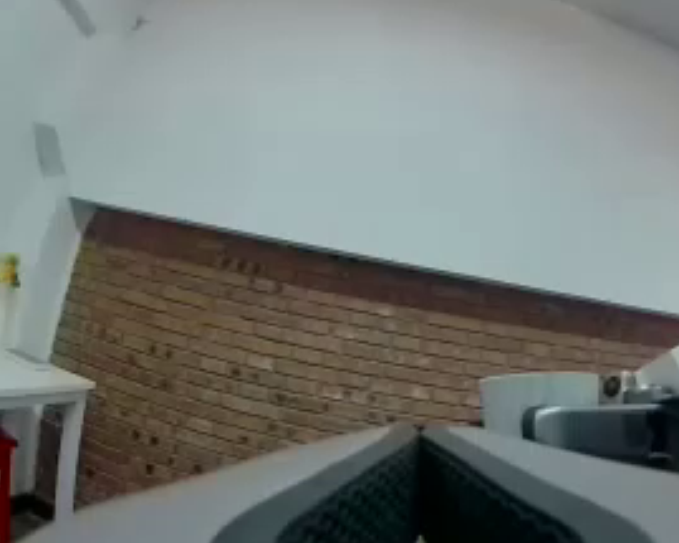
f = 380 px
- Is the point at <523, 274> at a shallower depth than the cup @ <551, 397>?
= No.
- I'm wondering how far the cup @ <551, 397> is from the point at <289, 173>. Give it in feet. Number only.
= 4
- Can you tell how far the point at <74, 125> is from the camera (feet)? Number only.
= 5
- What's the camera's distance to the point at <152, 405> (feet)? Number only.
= 5
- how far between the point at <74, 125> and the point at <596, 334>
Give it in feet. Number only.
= 8
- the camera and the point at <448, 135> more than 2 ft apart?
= Yes.
